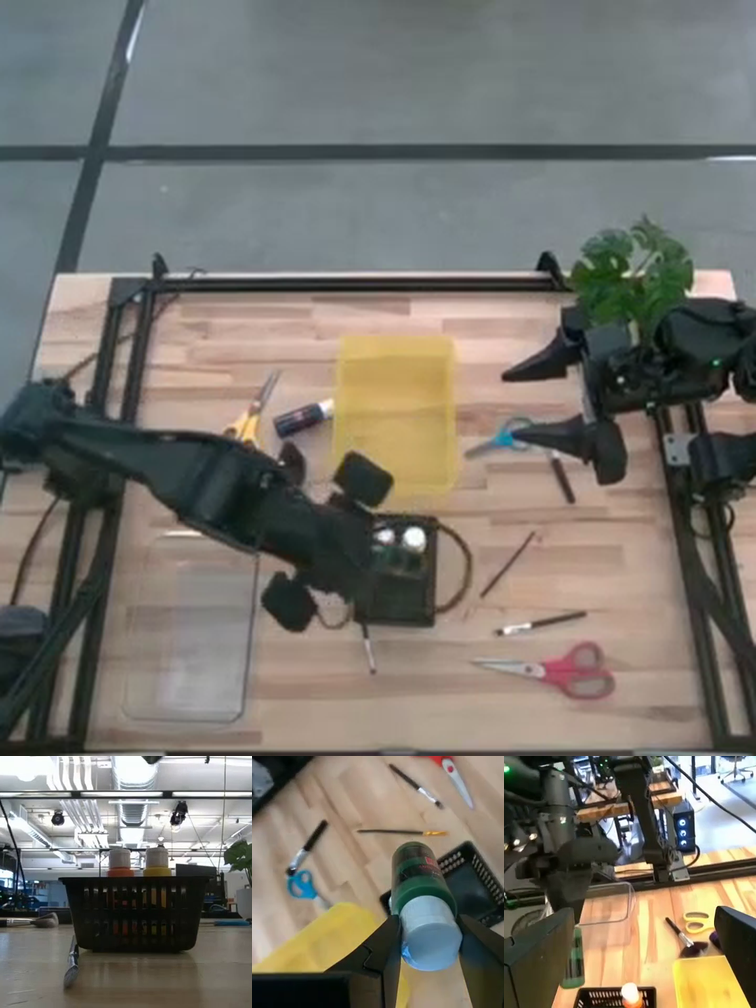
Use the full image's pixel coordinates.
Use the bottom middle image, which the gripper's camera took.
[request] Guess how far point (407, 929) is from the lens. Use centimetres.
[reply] 8.9 cm
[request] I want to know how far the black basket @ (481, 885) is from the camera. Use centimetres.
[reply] 32.1 cm
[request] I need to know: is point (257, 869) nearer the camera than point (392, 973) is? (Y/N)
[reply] N
